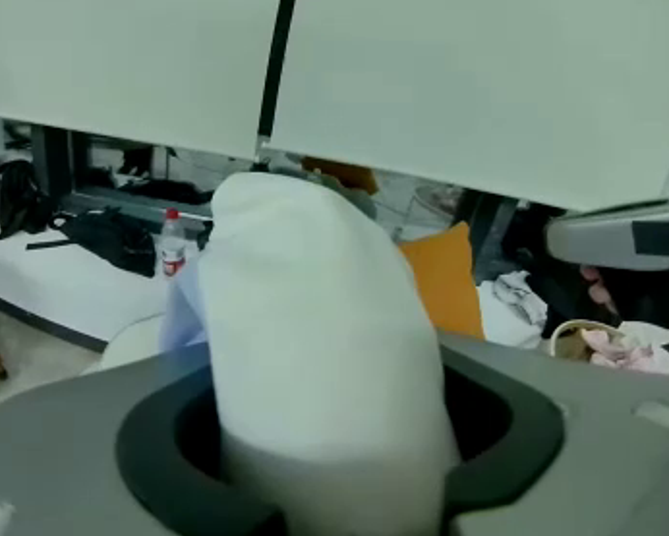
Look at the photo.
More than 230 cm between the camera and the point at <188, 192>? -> No
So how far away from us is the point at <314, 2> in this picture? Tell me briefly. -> Depth: 51.6 cm.
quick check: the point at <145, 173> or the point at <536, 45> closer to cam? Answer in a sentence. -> The closer one is the point at <536, 45>.
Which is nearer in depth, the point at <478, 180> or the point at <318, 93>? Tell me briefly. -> The point at <318, 93>, by the look of it.
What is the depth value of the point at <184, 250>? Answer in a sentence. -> It's 77.9 cm away.
